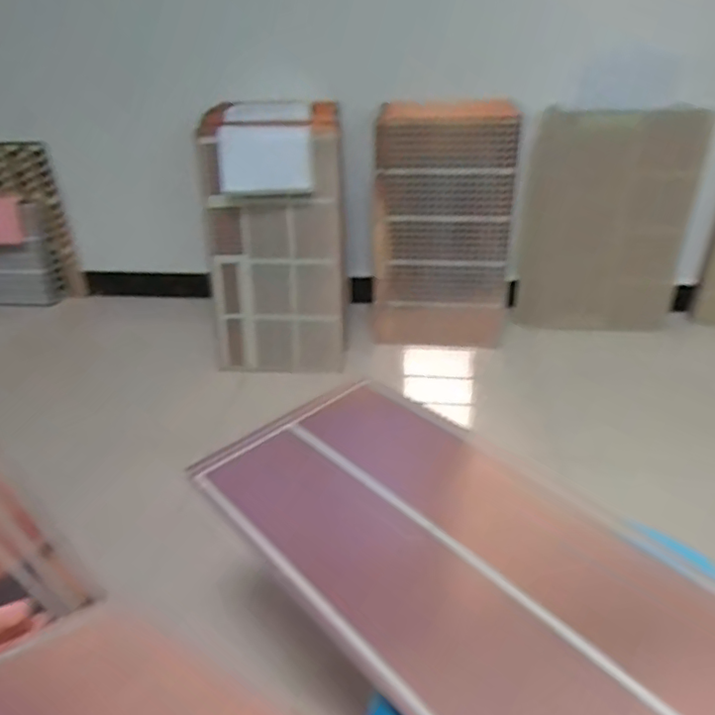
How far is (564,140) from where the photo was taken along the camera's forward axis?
4.810 feet

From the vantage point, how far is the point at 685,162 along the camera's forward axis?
144.6 cm

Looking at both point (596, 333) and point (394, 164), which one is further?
point (596, 333)

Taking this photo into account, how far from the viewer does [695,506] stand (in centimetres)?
146.1

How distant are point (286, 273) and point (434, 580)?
790 millimetres

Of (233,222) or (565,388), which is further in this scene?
(565,388)

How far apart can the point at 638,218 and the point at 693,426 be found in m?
0.572

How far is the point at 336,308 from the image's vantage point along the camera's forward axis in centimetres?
140.6

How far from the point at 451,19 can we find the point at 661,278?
0.907 meters

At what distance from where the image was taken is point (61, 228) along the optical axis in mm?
1543

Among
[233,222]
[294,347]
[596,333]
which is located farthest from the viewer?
[596,333]

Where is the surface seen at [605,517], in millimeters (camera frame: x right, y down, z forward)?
(656, 423, 1512)

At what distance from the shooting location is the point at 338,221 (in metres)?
1.359

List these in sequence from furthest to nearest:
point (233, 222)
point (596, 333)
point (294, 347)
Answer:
point (596, 333) > point (294, 347) > point (233, 222)

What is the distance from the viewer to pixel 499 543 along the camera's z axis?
1.541 metres

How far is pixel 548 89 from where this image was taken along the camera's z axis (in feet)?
5.510

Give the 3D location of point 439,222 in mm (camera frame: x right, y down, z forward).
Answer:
(210, -347, 1466)

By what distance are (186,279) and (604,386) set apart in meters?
1.281

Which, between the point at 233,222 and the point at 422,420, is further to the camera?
the point at 422,420

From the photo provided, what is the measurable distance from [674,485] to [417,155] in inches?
42.41

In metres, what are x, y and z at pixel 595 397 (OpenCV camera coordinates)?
(0.659, 0.111, 1.580)

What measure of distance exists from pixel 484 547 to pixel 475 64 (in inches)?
52.95

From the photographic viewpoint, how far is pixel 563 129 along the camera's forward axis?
1.454 meters
